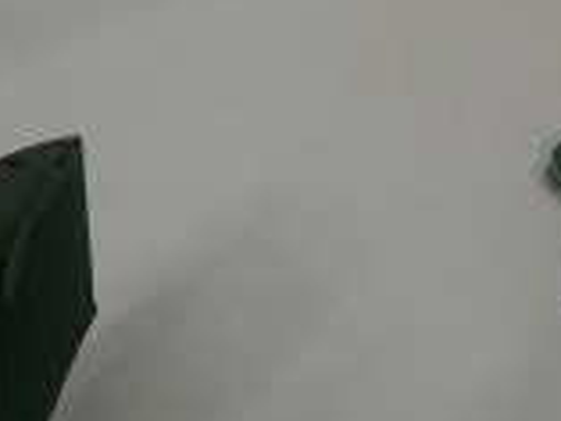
The camera sees the surface at <323, 387> at a depth of 14.2cm.
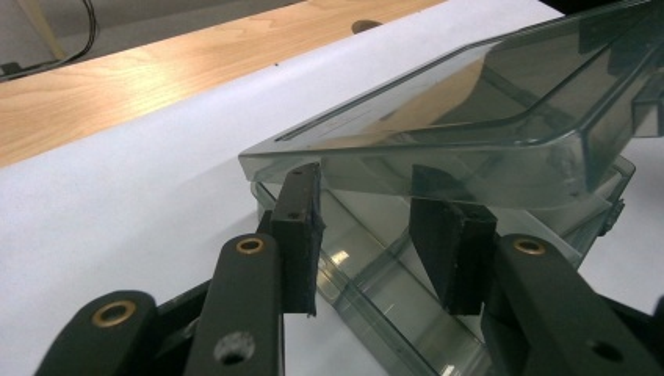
The camera sees the surface at <171, 251> at a depth of 17.1cm.
